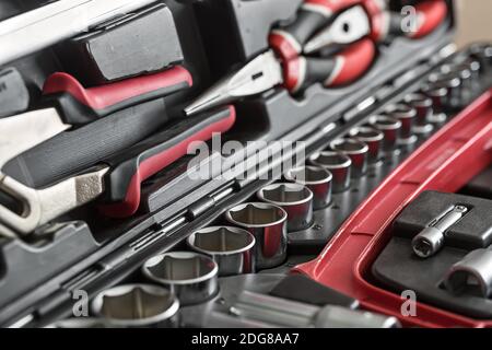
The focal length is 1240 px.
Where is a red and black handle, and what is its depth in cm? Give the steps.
Position in the image: (109, 94)
Edge pixels: (43, 103), (191, 81)
Size in pixels = √((191 − 43)² + (103 − 81)²) = 150 px
Physical size ≈ 7.3 cm
Distance = focal length × physical size ÷ size in pixels = 1240 × 7.3 ÷ 150 = 60.3 cm
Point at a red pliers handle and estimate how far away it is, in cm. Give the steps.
Position in the image: (329, 67)
Edge pixels: (284, 80), (375, 55)
Size in pixels = √((375 − 284)² + (80 − 55)²) = 94 px
Physical size ≈ 5.7 cm
Distance = focal length × physical size ÷ size in pixels = 1240 × 5.7 ÷ 94 = 75.2 cm
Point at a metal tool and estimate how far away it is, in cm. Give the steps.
Position in the image: (292, 68)
Edge pixels: (185, 109), (371, 42)
Size in pixels = √((371 − 185)² + (109 − 42)²) = 198 px
Physical size ≈ 11.3 cm
Distance = focal length × physical size ÷ size in pixels = 1240 × 11.3 ÷ 198 = 70.8 cm
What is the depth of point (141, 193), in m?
0.612
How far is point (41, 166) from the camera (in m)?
0.598
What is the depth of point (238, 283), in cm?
58.9
